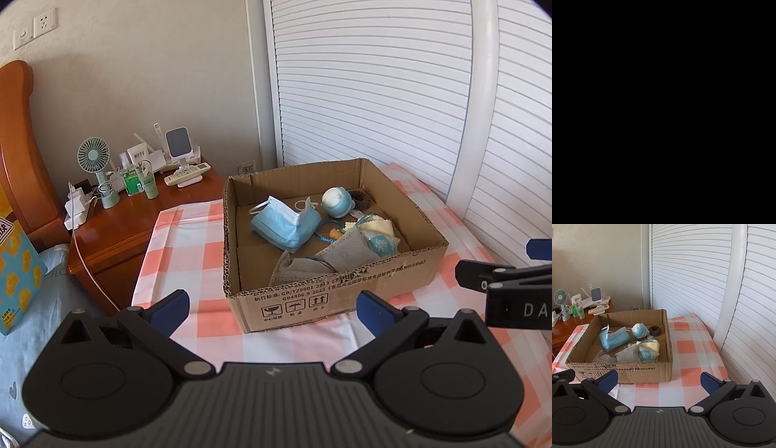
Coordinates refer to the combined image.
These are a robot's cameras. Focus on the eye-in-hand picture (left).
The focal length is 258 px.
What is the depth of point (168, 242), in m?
0.405
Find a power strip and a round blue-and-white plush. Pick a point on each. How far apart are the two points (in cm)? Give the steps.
Power strip: at (188, 172), depth ≈ 67.0 cm
Round blue-and-white plush: at (335, 202), depth ≈ 36.4 cm
Offset in the image plane ≈ 34.7 cm
Depth offset = 67.0 - 36.4 = 30.6 cm
Straight-line distance = √(offset in the image plane² + depth offset²) = √(34.7² + 30.6²) = 46.3 cm
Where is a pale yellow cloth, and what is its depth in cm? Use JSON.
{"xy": [378, 225], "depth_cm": 33.3}
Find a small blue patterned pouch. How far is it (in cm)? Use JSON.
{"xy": [381, 245], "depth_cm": 30.5}
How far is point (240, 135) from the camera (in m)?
0.971
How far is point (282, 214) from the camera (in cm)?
33.6
